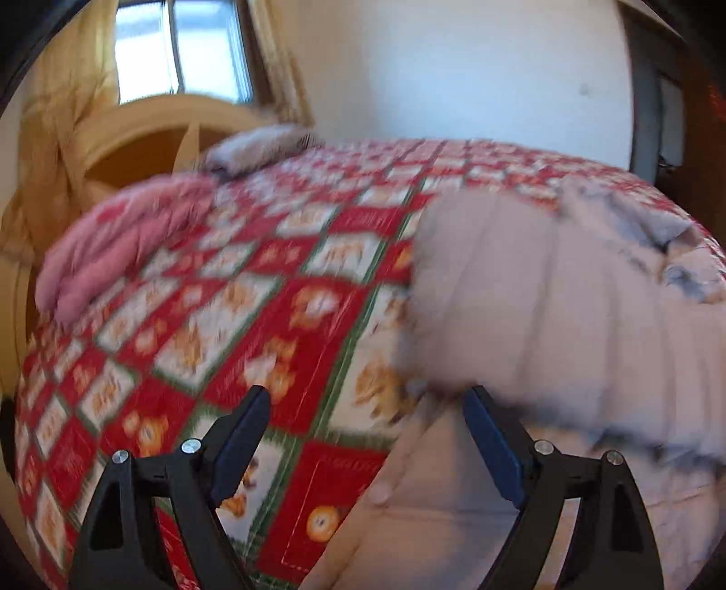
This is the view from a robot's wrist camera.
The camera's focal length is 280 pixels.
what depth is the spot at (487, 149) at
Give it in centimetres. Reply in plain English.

From where the picture was taken, the spot at (487, 149) is about 79.9 centimetres away.

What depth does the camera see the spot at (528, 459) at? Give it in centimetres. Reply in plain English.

The estimated depth of the spot at (528, 459) from the camera is 6.2 centimetres.

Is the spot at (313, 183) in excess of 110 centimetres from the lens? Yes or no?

No.

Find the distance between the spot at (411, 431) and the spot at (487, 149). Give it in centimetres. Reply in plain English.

The spot at (411, 431) and the spot at (487, 149) are 100.7 centimetres apart.

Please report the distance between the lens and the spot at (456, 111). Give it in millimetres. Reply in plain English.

The spot at (456, 111) has a depth from the camera of 1469 millimetres.

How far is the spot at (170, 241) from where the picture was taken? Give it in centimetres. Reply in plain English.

Along the camera's viewing axis, the spot at (170, 241) is 50.0 centimetres out.

